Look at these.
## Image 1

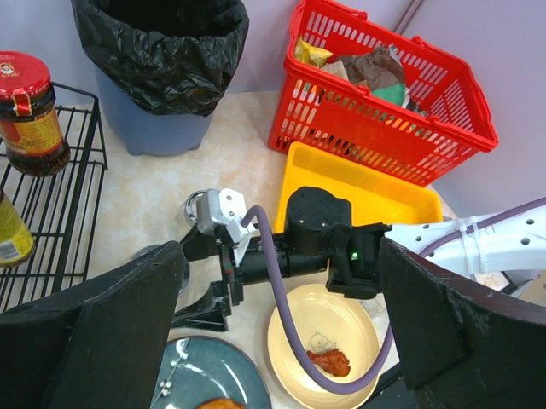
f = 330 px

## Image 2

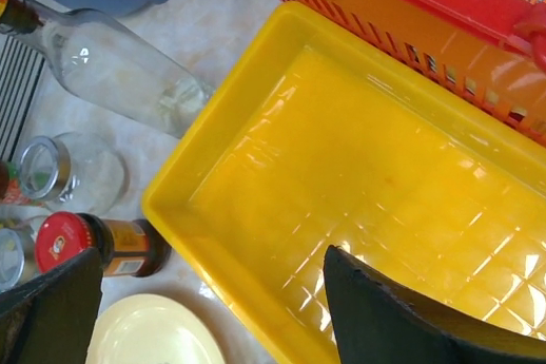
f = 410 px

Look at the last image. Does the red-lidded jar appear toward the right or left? Left.
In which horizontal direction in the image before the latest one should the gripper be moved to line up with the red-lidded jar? Left.
